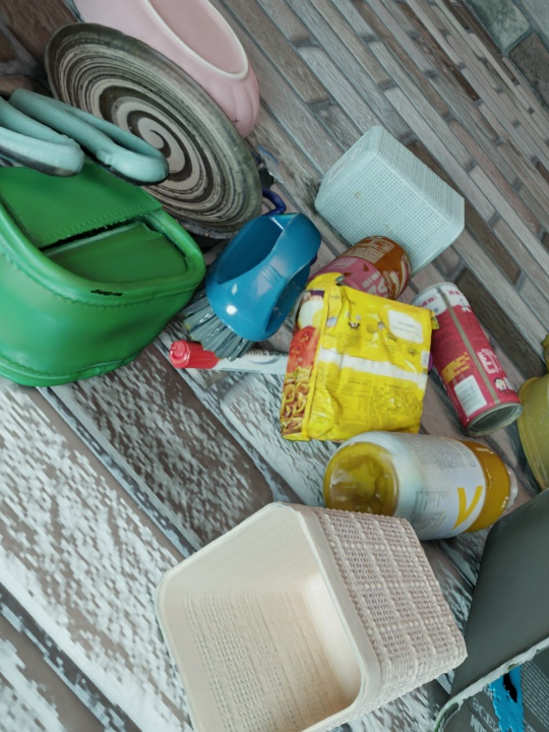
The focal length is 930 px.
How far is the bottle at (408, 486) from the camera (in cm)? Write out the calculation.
Edge pixels: (324, 476), (517, 495)
Real span parallel to the image plane: about 12.8 cm
Span in pixels = sqrt((517 - 324)^2 + (495 - 476)^2) = 194 px
Distance = focal length * real span / span in pixels = 930 * 12.8 / 194 = 61.4 cm
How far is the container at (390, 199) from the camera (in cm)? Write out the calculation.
Edge pixels: (339, 158), (444, 251)
Real span parallel to the image plane: about 12.8 cm
Span in pixels = sqrt((444 - 339)^2 + (251 - 158)^2) = 140 px
Distance = focal length * real span / span in pixels = 930 * 12.8 / 140 = 85.0 cm
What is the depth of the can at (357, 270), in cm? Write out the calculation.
Edge pixels: (316, 271), (403, 291)
Real span parallel to the image plane: about 6.8 cm
Span in pixels = sqrt((403 - 316)^2 + (291 - 271)^2) = 89 px
Distance = focal length * real span / span in pixels = 930 * 6.8 / 89 = 71.1 cm
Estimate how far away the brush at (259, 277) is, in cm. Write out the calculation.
Edge pixels: (304, 215), (216, 356)
Real span parallel to the image plane: about 10.2 cm
Span in pixels = sqrt((304 - 216)^2 + (356 - 215)^2) = 166 px
Distance = focal length * real span / span in pixels = 930 * 10.2 / 166 = 57.1 cm
